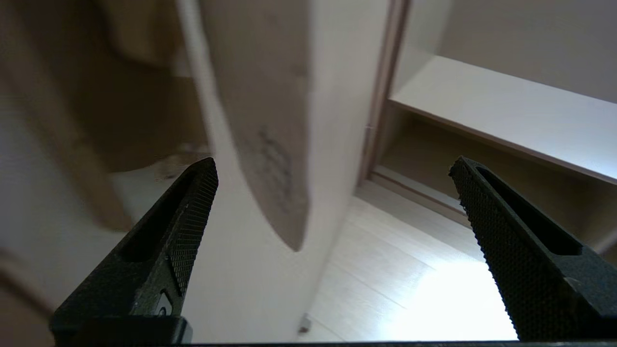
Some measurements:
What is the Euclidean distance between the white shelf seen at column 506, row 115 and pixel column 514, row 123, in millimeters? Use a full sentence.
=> From the white shelf seen at column 506, row 115 to pixel column 514, row 123 it is 44 millimeters.
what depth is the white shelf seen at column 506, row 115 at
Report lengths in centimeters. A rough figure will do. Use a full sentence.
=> The estimated depth of the white shelf seen at column 506, row 115 from the camera is 108 centimeters.
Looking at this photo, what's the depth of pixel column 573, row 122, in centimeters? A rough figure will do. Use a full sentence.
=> Seen from the camera, pixel column 573, row 122 lies at a depth of 106 centimeters.
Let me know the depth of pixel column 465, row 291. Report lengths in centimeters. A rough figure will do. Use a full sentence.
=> The camera is separated from pixel column 465, row 291 by 105 centimeters.
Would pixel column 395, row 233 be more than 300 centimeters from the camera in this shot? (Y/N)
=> N
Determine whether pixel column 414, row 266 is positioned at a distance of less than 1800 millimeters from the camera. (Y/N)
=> Y
